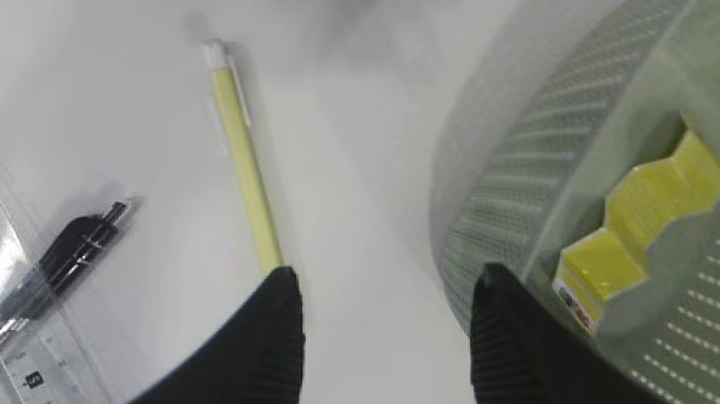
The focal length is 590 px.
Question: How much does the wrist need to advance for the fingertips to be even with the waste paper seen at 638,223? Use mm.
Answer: 164

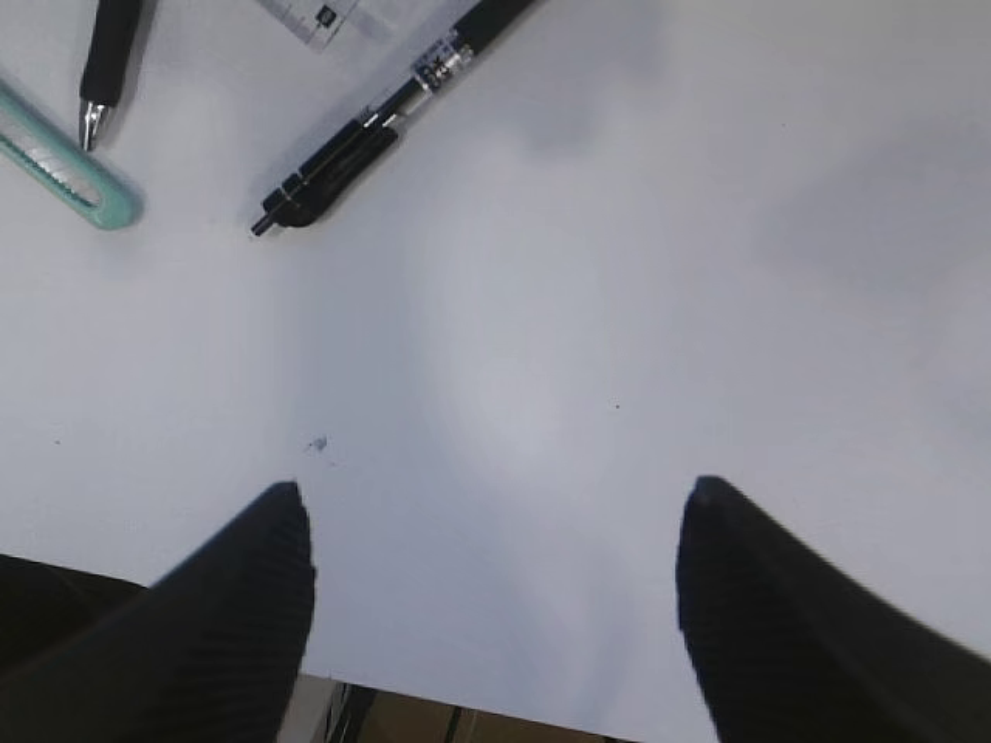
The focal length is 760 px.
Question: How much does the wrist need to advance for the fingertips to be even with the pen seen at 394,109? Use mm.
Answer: 157

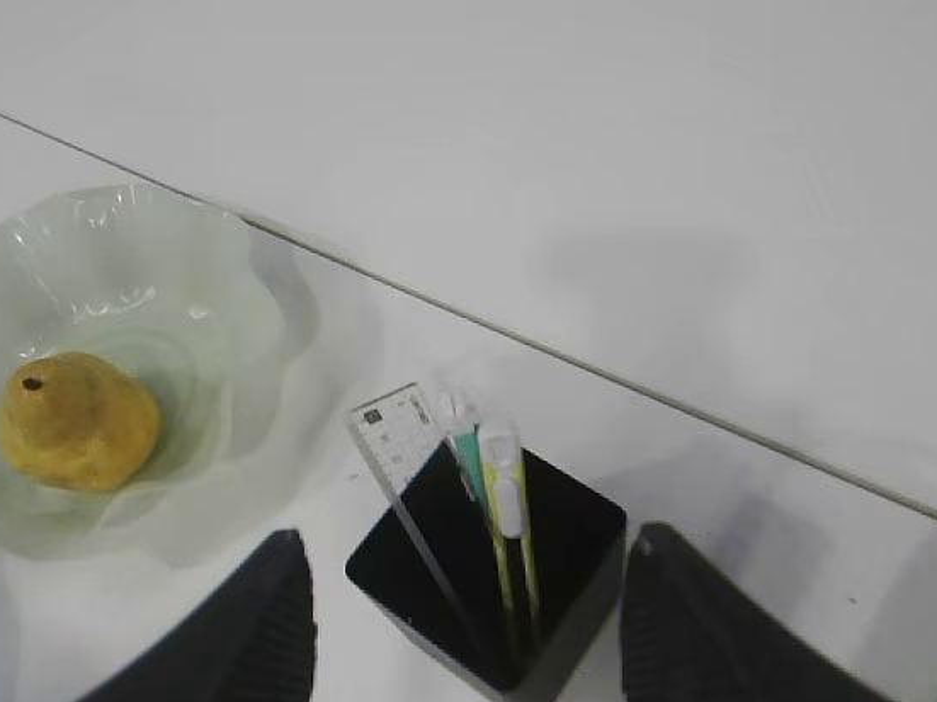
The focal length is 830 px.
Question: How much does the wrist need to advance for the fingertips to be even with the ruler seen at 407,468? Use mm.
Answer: 159

